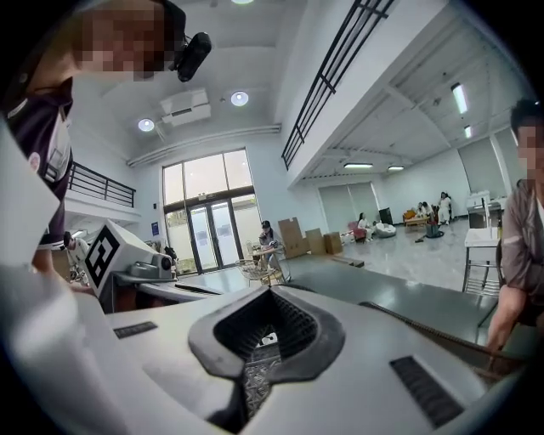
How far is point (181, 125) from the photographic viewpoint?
10.641 ft

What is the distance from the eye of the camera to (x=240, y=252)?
3851 millimetres

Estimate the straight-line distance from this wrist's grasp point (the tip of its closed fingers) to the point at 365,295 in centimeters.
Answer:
180.1

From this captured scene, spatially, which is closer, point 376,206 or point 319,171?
point 319,171

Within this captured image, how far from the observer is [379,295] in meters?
1.110

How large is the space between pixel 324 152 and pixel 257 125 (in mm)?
2746

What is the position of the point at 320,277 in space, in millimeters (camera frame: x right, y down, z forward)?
(867, 994, 2086)

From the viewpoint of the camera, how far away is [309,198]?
14.022ft

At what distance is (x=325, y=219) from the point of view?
432.1 centimetres

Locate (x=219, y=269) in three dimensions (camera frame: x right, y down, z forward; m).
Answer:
(-1.633, 1.529, 3.742)

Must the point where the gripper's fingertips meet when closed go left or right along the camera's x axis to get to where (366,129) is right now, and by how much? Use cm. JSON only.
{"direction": "right", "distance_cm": 195.8}

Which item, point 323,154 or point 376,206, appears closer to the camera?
point 323,154

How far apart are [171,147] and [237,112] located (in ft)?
8.011

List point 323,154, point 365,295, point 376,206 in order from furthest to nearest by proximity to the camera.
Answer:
point 376,206 > point 323,154 > point 365,295

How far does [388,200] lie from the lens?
4581mm

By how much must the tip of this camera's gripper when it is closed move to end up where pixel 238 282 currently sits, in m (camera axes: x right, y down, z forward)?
(-0.738, 1.321, 2.567)

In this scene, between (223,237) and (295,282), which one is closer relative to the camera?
(295,282)

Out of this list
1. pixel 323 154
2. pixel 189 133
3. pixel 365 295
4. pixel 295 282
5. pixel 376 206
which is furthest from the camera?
pixel 376 206

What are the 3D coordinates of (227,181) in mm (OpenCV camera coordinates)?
(-1439, -1291, 3949)

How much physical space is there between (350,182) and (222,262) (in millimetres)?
5714

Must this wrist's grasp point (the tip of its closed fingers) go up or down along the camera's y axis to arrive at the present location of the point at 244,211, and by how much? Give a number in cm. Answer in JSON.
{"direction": "up", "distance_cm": 36.9}

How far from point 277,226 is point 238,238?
126.2 cm

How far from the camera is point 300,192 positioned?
421.0cm

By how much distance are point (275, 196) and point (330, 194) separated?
216.4 centimetres

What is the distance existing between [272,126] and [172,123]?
3.230 metres

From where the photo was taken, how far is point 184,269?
11.652 feet

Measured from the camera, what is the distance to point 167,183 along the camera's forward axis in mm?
3568
